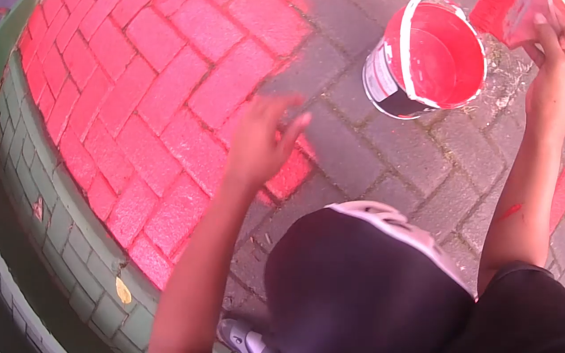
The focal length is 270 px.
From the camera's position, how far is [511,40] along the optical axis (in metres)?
0.188

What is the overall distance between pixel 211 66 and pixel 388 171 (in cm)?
44.4

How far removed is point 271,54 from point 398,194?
15.74 inches

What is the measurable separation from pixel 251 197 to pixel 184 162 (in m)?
0.321

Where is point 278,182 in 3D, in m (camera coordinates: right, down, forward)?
(-0.009, 0.013, 0.568)

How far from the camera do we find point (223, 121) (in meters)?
0.568

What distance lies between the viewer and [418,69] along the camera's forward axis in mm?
436

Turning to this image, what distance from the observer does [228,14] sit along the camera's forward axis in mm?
537

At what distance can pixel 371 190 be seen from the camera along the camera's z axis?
54.0 cm

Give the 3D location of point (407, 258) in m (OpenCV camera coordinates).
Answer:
(0.081, 0.055, 0.162)

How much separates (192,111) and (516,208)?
2.014 ft

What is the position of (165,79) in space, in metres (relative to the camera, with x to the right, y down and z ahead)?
(-0.281, -0.221, 0.574)

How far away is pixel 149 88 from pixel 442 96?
0.646 m

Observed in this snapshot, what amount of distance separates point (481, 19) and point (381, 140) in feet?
1.083

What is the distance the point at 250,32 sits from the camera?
53.8cm

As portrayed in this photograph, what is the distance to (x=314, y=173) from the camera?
1.836 feet

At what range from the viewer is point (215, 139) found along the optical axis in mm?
576

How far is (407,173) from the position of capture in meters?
0.526
